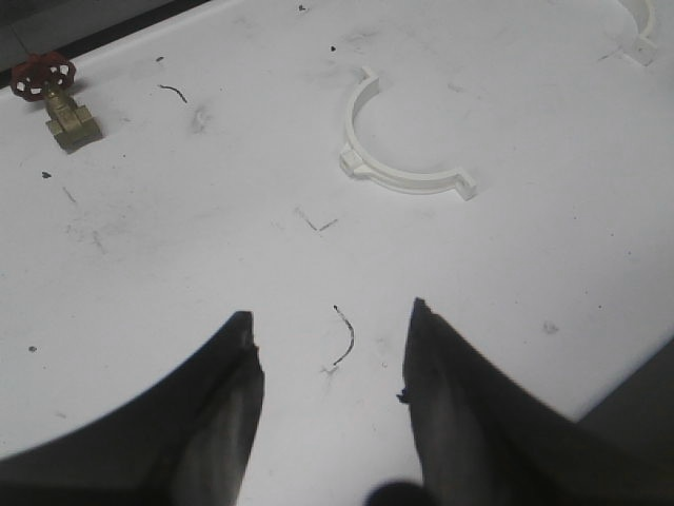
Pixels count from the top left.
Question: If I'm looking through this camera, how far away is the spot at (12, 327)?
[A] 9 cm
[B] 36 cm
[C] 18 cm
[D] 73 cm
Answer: [B] 36 cm

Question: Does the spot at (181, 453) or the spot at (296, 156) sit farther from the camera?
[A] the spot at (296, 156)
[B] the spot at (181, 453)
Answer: [A] the spot at (296, 156)

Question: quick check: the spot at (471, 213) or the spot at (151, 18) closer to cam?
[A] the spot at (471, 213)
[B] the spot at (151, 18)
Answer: [A] the spot at (471, 213)

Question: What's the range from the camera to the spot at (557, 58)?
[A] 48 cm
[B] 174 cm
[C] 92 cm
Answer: [A] 48 cm

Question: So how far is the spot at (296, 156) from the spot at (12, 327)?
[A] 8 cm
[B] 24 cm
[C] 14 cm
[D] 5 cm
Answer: [B] 24 cm

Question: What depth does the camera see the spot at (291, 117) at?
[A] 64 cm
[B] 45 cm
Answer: [B] 45 cm

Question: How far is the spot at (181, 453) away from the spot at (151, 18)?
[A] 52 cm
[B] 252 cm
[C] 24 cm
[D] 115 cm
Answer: [A] 52 cm

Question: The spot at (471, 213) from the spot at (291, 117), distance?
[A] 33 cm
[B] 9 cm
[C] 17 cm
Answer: [C] 17 cm

